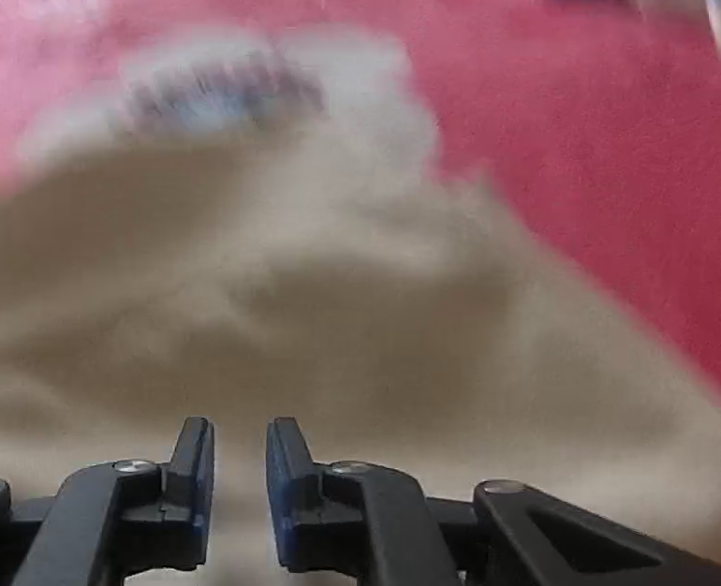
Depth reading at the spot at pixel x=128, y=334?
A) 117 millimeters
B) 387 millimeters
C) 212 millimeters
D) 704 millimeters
C
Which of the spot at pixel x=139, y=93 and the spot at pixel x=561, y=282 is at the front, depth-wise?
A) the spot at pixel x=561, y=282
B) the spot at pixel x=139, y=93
A
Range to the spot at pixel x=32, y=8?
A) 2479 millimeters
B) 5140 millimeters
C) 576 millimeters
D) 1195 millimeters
C
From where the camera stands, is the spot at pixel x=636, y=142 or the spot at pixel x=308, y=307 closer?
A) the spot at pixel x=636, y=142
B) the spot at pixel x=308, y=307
B
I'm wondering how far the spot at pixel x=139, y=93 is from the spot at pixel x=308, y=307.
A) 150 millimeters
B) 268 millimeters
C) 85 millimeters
B
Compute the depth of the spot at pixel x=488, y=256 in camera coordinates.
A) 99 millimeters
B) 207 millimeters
B
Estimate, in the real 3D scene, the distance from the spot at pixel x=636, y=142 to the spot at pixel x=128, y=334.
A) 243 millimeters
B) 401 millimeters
A
